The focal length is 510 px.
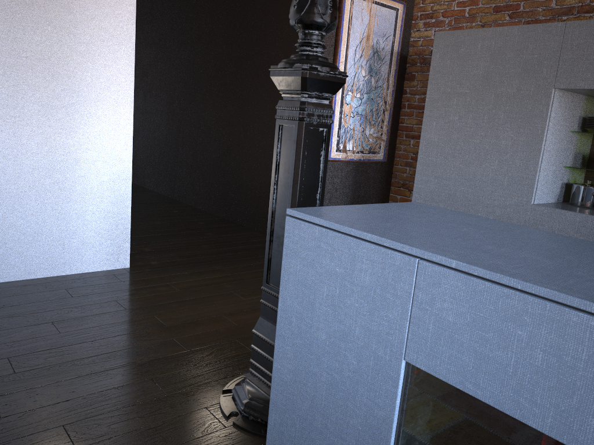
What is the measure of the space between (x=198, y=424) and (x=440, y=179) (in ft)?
8.62

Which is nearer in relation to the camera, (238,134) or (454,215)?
(454,215)

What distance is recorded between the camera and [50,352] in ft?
7.40

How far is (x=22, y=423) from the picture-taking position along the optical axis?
1.76 metres

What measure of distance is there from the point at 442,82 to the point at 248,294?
2.07m

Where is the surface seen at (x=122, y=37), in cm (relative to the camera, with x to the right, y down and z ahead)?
(-107, -116, 316)

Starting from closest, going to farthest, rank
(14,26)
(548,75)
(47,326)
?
(47,326), (14,26), (548,75)

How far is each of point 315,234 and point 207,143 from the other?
4373mm

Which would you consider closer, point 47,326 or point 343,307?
point 343,307

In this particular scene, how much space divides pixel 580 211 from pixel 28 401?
3084mm

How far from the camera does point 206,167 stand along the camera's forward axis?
561 cm

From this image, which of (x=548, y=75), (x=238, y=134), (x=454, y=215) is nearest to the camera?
(x=454, y=215)

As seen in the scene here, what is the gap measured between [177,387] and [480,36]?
2.95m

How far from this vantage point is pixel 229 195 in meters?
5.29

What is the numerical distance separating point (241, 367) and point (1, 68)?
6.81 ft

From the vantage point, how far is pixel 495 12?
13.5 ft

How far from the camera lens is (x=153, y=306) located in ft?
9.42

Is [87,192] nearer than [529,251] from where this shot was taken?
No

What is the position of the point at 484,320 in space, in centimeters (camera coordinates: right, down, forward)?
(38, 19, 104)

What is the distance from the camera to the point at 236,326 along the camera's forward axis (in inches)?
107

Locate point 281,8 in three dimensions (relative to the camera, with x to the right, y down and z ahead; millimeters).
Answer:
(-138, -1887, 4459)

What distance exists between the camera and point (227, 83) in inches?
204

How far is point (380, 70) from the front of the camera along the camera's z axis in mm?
4553
